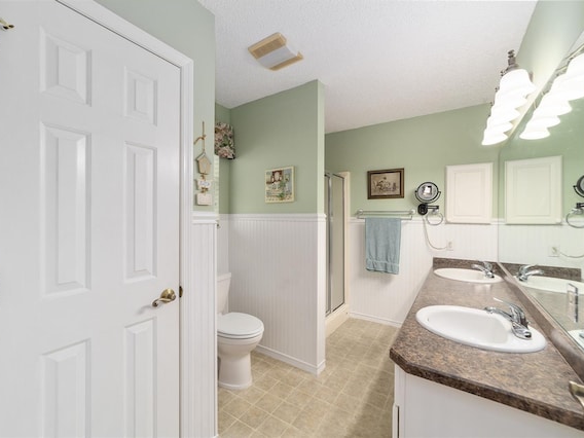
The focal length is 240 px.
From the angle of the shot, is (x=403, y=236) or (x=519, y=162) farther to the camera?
(x=403, y=236)

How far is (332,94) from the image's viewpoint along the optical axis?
88.5 inches

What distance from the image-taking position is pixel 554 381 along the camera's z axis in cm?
67

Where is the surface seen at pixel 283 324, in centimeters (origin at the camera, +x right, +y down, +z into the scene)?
(-7, 95, 221)

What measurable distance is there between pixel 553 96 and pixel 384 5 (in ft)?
2.99

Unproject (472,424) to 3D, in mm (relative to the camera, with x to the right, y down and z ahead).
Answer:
(521, 592, 691)

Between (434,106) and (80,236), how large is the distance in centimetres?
294

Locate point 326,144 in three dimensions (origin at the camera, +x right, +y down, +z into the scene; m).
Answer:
(0.47, -1.01, 3.30)

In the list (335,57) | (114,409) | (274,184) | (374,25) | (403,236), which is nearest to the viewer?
(114,409)

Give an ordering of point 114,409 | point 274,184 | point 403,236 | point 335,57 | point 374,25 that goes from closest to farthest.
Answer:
point 114,409
point 374,25
point 335,57
point 274,184
point 403,236

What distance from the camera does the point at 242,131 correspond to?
246 centimetres

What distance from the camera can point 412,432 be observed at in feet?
2.58

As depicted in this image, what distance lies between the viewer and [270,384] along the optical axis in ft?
6.17

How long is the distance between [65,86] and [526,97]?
2.24m

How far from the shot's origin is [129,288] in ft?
3.28

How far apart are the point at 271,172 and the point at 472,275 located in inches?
79.4

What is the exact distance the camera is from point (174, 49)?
117 cm

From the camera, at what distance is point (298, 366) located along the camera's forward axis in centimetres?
209

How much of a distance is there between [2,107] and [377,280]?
3083 mm

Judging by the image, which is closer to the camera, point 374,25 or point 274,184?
point 374,25

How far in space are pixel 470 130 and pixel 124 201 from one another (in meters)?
2.96

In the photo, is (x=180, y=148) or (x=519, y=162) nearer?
(x=180, y=148)

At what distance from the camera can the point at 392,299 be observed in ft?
9.28
